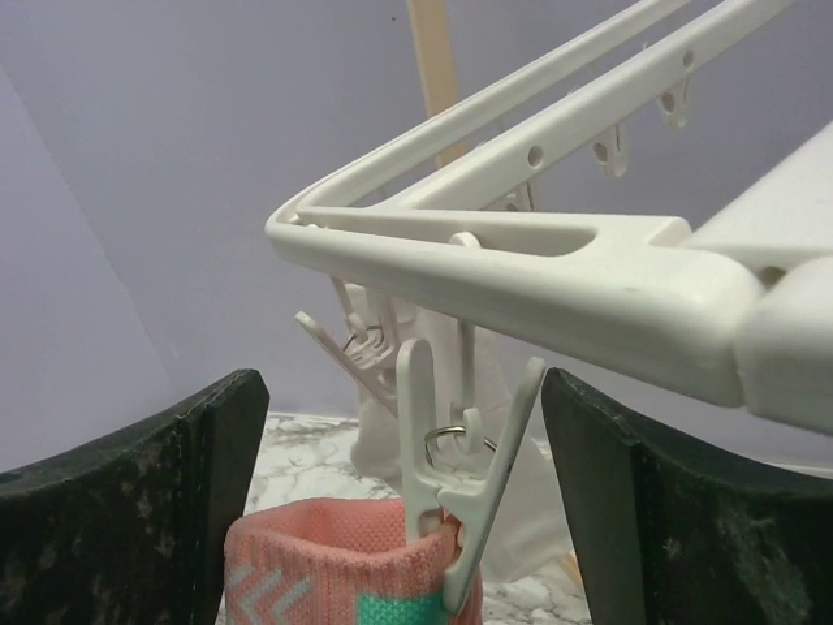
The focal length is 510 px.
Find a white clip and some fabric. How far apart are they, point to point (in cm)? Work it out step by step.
White clip: at (432, 491), depth ≈ 10.4 cm
Fabric: at (310, 560), depth ≈ 9.9 cm
Offset in the image plane ≈ 2.7 cm
Depth offset = 10.4 − 9.9 = 0.5 cm
Total distance = √(offset in the image plane² + depth offset²) = √(2.7² + 0.5²) = 2.7 cm
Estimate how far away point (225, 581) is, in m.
0.111
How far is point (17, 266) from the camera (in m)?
0.673
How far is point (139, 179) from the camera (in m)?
0.675
